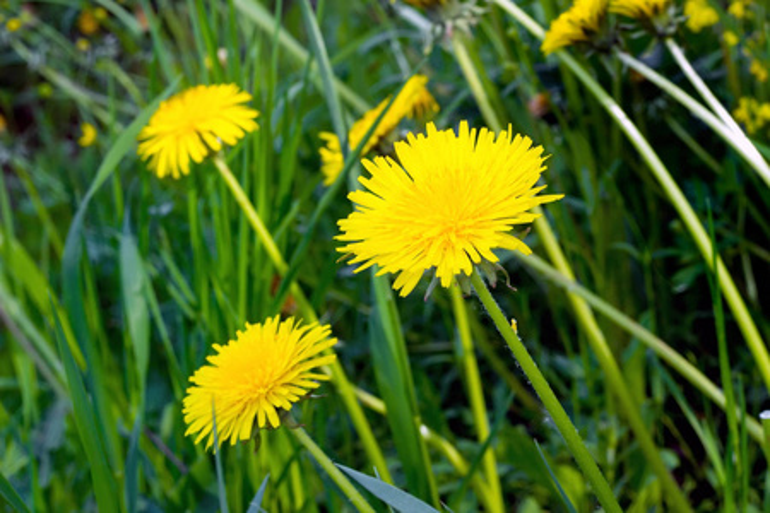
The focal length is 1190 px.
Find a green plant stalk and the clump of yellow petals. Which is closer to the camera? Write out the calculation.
Green plant stalk: pixel (310, 318), depth ≈ 30.7 cm
Clump of yellow petals: pixel (444, 204), depth ≈ 21.9 cm
Comparison: 21.9 < 30.7
Closer: clump of yellow petals
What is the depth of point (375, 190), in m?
0.23
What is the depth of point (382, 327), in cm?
28.4
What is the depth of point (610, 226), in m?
0.39
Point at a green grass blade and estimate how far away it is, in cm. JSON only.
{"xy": [399, 390], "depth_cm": 28.2}
